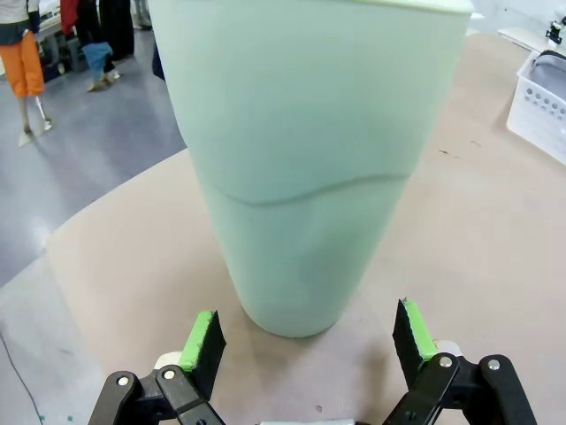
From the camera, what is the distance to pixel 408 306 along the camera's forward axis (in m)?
0.127

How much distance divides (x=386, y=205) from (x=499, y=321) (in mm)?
141

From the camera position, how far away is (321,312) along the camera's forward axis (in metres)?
0.142

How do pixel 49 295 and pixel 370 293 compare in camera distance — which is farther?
pixel 49 295

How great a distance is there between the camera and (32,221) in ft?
4.778

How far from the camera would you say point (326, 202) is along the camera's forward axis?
0.267 ft

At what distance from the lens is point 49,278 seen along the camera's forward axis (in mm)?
1226

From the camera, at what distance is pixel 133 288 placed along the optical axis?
0.181 metres

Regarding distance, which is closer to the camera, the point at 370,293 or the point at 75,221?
the point at 370,293

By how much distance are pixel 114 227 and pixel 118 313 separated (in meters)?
0.074

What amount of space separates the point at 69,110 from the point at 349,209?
10.419ft

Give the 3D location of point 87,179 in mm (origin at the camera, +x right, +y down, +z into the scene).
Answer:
(-1237, -299, 1669)

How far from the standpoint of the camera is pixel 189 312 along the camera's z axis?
17.2 centimetres

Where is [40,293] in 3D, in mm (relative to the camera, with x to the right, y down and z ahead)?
(-1181, 309, 1168)

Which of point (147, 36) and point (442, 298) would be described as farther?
point (147, 36)

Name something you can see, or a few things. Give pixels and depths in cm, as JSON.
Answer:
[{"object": "cup", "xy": [309, 159], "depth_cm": 6.9}]

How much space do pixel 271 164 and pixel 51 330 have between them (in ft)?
4.903

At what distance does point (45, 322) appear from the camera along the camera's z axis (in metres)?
1.080
